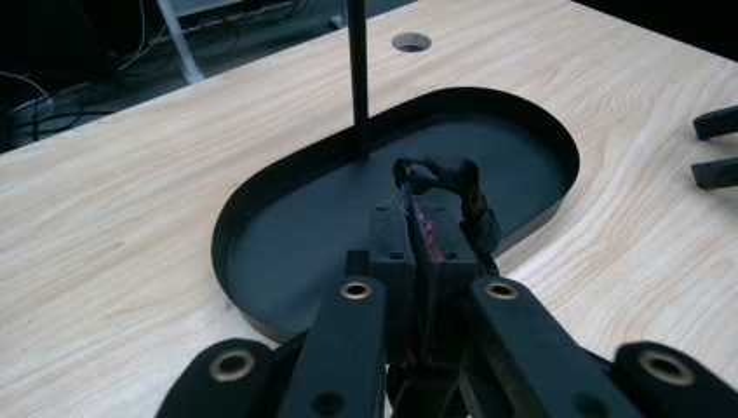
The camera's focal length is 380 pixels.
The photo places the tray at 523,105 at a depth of 34.0 centimeters.
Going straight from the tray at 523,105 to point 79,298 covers 38.4 centimeters.
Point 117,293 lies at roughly 26.4 centimeters from the camera.
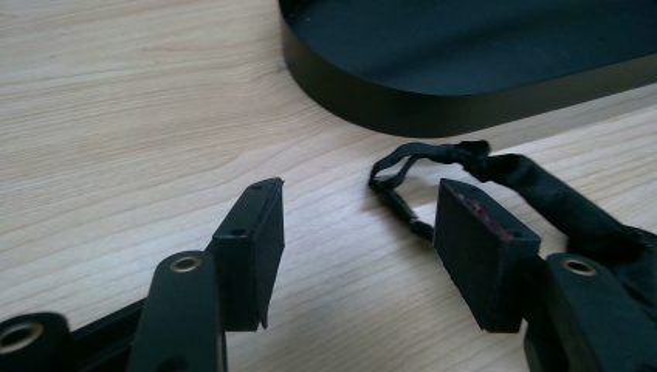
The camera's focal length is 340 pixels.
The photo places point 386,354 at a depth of 11.9 centimeters.
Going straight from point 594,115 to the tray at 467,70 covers 7.3 centimeters.
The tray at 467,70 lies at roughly 19.8 centimeters from the camera.
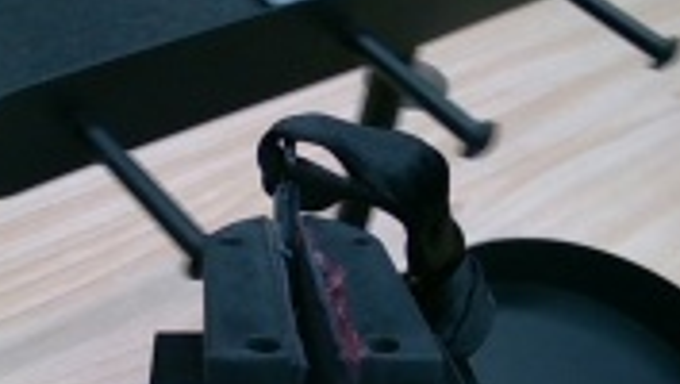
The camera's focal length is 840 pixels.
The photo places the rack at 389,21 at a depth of 19.4 centimeters.
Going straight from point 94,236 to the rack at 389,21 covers 22.7 centimeters.
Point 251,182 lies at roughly 41.5 centimeters from the camera.
